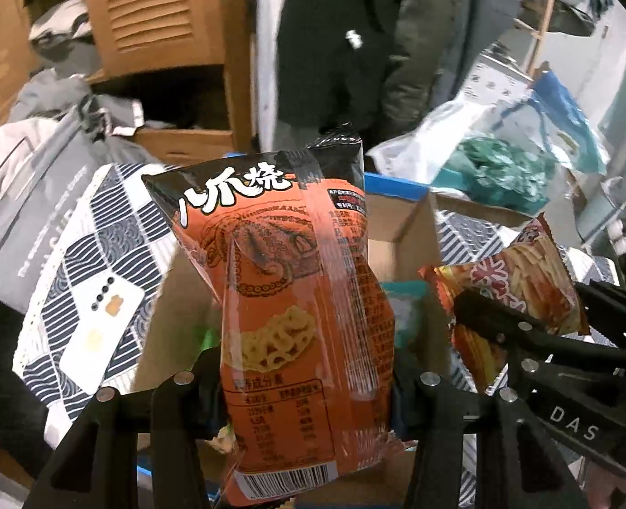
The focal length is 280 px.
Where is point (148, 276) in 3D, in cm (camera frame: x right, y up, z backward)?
(-21.5, -3.0, -31.7)

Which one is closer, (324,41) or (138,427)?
(138,427)

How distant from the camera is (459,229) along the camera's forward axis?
374mm

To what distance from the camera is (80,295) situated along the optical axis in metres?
0.284

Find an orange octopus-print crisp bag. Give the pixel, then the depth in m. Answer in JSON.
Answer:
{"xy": [293, 292], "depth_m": 0.081}

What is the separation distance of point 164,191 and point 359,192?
0.237ft

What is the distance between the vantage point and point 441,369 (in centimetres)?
18.8

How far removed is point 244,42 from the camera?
511mm

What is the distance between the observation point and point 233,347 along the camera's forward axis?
0.246 ft

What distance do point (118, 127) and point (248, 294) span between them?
0.927 m

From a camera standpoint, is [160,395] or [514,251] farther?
[514,251]

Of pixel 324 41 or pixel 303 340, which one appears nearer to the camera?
pixel 303 340

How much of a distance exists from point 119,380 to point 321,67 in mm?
580

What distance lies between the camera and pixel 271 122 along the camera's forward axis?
1.973 feet

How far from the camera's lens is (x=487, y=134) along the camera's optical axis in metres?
0.449

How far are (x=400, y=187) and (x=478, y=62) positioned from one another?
22.61 inches

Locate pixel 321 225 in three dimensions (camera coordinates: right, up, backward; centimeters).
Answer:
(0.3, 0.9, -8.9)

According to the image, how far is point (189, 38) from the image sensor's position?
435 millimetres
